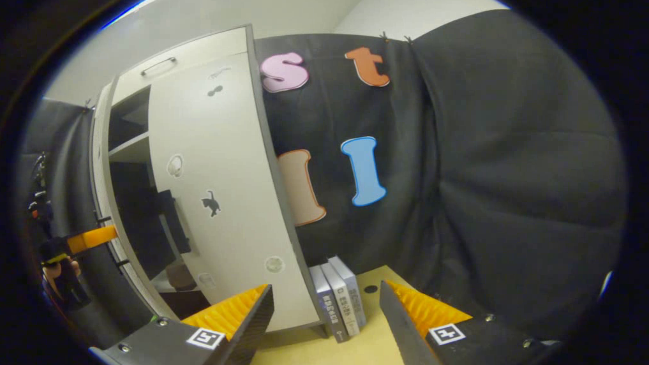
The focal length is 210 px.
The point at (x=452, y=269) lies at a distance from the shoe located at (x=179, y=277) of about 116.2 cm.
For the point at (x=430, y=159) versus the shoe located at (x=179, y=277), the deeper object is the point at (x=430, y=159).
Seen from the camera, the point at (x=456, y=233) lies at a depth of 79.9 cm.
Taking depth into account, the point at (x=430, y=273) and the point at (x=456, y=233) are 31.1 cm apart.
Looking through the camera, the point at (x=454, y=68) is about 64.1 cm away.
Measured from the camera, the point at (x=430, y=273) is 90.9 cm away.
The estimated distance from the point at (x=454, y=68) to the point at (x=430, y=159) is 51.3 cm.
